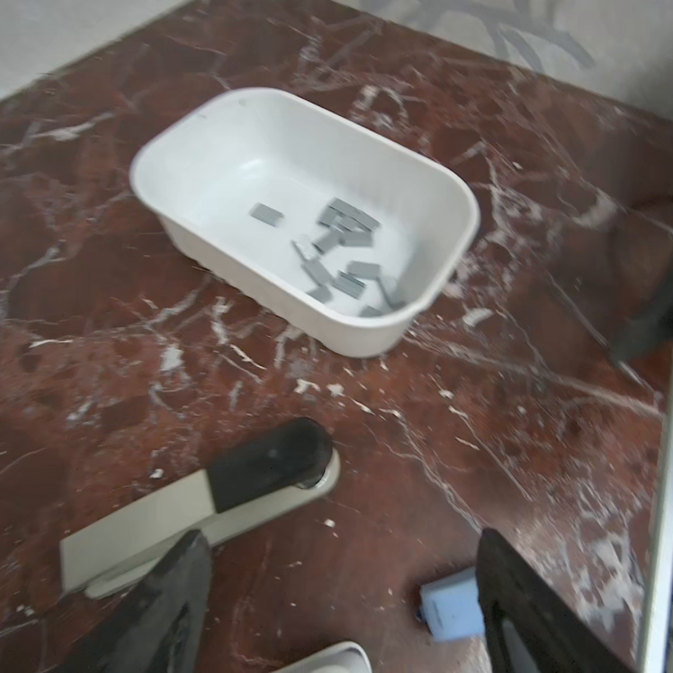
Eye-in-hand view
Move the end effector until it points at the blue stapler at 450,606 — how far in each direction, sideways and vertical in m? 0.057 metres right / 0.118 metres down
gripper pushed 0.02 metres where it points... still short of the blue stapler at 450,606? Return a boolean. True
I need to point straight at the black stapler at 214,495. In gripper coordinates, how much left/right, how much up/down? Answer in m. 0.063 metres left / 0.066 metres down
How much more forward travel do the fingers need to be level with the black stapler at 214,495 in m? 0.076 metres
